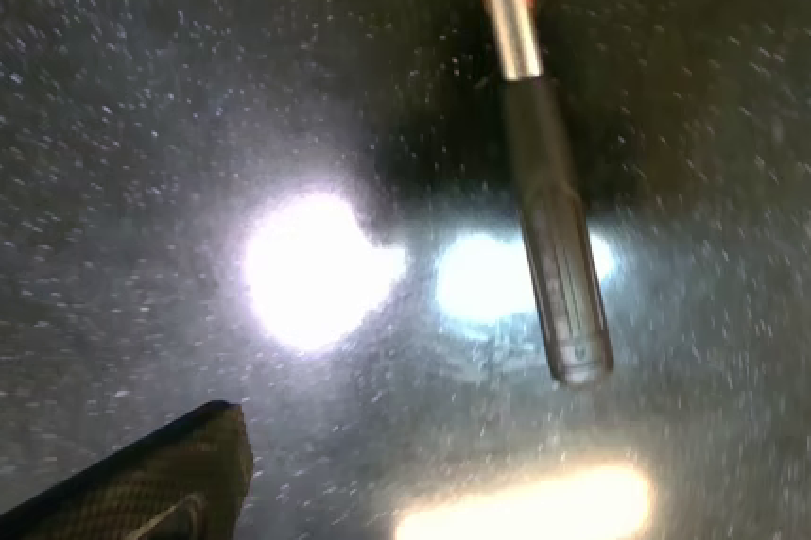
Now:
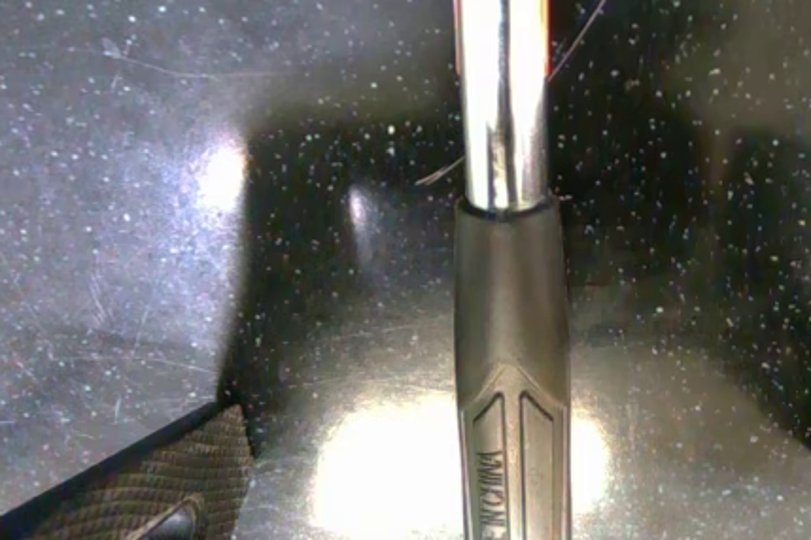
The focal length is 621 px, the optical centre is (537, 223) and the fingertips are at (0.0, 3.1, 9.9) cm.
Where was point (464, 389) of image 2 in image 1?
[521, 196]
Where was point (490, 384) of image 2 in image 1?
[536, 185]
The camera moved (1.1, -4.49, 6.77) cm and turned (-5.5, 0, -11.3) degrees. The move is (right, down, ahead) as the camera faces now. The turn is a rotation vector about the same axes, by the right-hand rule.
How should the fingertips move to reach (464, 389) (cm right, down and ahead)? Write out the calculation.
Same point in image 1: (521, 196)
Lens distortion: small
Corrected for the turn = (521, 196) rotated by (5.5, 0, 11.3) degrees = (532, 134)
Disparity in y = 134 - 389 = -255 px
Pixels from centre = 134 - 223 = -89 px
Depth = (focal length * move down - pixels from centre * move ahead) / disparity = (621 * (-4.49) - (-89) * 6.77) / (-255) = (-2788.29 - (-602.53)) / (-255) = -2185.76 / (-255) = 8.6 cm
Right of the camera = (x - centre x) * depth / focal length = (464 - 537) * 8.6 / 621 = -1.0 cm
Down from the camera = (y - centre y) * depth / focal length = (389 - 223) * 8.6 / 621 = 2.3 cm
Offset = (right, down, depth) - fingertips = (-1.0, 2.3, 8.6) - (0.0, 3.1, 9.9) = (-1.0, -0.8, -1.3) cm
Would the fingertips close on that exact spot? maybe
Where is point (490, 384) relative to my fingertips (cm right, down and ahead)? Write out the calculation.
Same point in image 1: (536, 185)
Lens distortion: small
Corrected for the turn = (536, 185) rotated by (5.5, 0, 11.3) degrees = (549, 126)
Disparity in y = 126 - 384 = -258 px
Pixels from centre = 126 - 223 = -97 px
Depth = (focal length * move down - pixels from centre * move ahead) / disparity = (621 * (-4.49) - (-97) * 6.77) / (-258) = (-2788.29 - (-656.69)) / (-258) = -2131.6 / (-258) = 8.3 cm
Right of the camera = (x - centre x) * depth / focal length = (490 - 537) * 8.3 / 621 = -0.6 cm
Down from the camera = (y - centre y) * depth / focal length = (384 - 223) * 8.3 / 621 = 2.2 cm
Offset = (right, down, depth) - fingertips = (-0.6, 2.2, 8.3) - (0.0, 3.1, 9.9) = (-0.6, -0.9, -1.6) cm
Would the fingertips close on that exact spot? maybe
